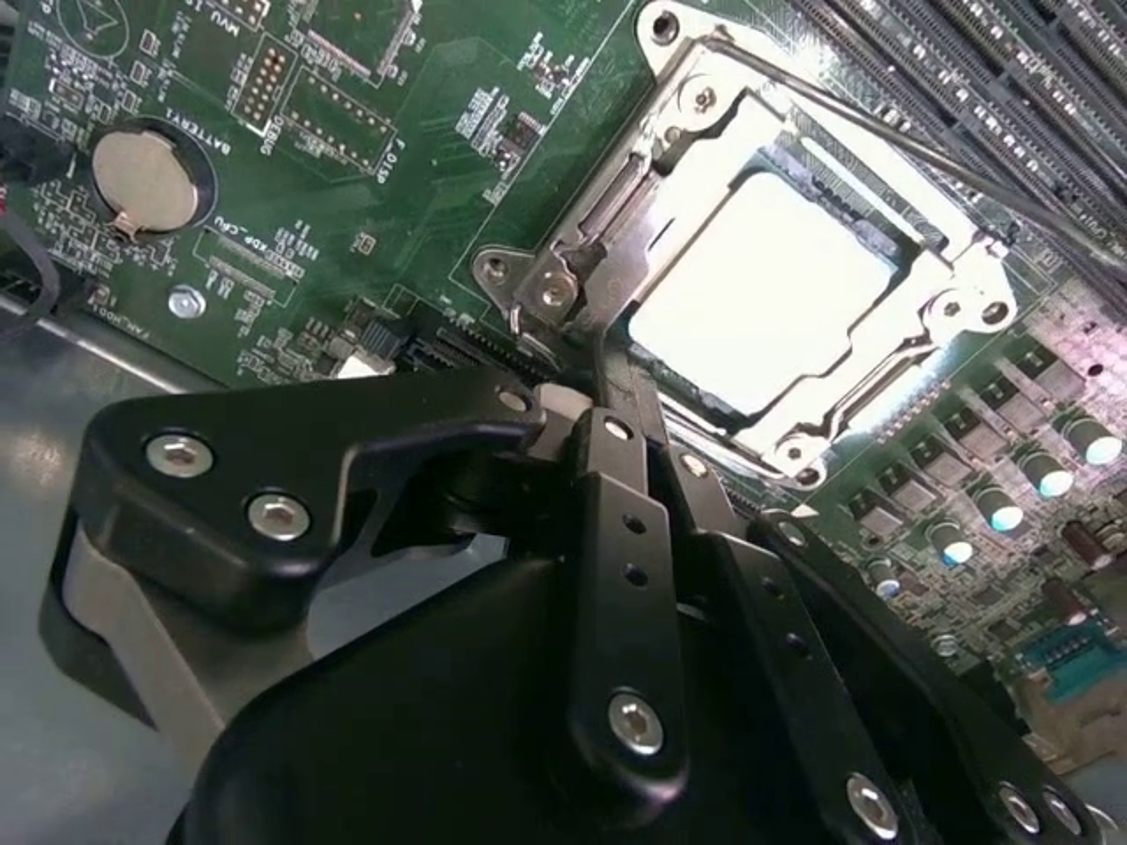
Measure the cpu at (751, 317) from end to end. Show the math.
Real size ≈ 4.3 cm
Endpoints: (700, 384), (830, 217)
Apparent size = √((830 - 700)² + (384 - 217)²) = 212 px
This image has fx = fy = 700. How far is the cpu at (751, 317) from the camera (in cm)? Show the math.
Distance = focal length × real size / apparent size = 700 × 4.3 / 212 = 14.2 cm
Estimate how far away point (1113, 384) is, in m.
0.16
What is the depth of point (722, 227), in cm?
13.7
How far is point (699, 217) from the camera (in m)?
0.14
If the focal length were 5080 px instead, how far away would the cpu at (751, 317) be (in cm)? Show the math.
Distance = focal length × real size / apparent size = 5080 × 4.3 / 212 = 103.0 cm
